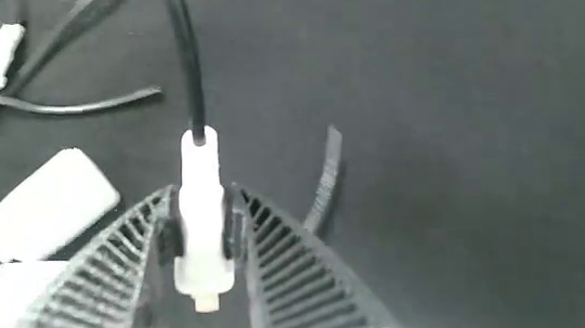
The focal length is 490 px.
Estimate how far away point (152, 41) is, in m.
0.259
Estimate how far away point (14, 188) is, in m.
0.243
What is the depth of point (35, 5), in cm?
27.4
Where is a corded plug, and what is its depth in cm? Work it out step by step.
Pixel: (59, 201)
Endpoints: (22, 182), (69, 241)
Span in the image = sqrt((69 - 22)**2 + (241 - 182)**2) = 75 px
Real span ~ 3.5 cm
Distance = focal length * real span / span in the image = 490 * 3.5 / 75 = 22.9 cm
